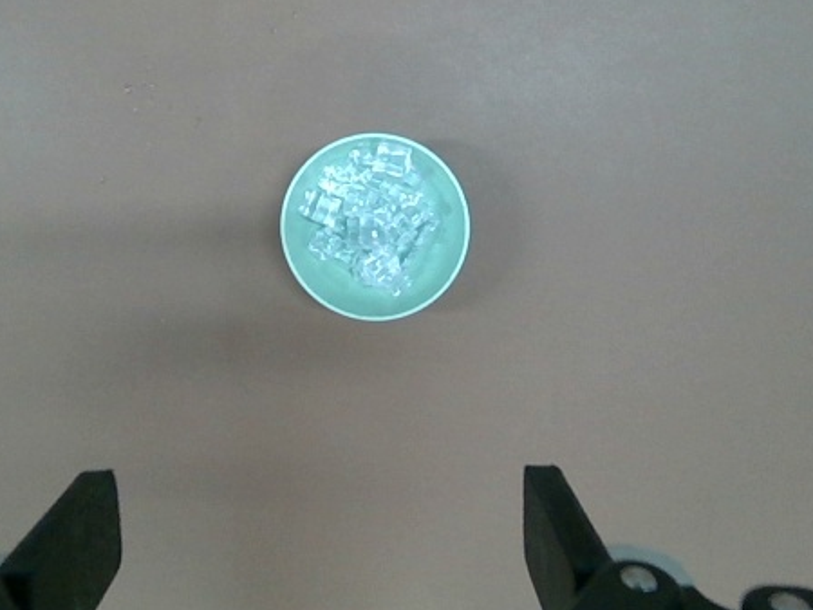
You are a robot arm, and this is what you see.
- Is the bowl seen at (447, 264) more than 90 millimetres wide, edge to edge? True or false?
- true
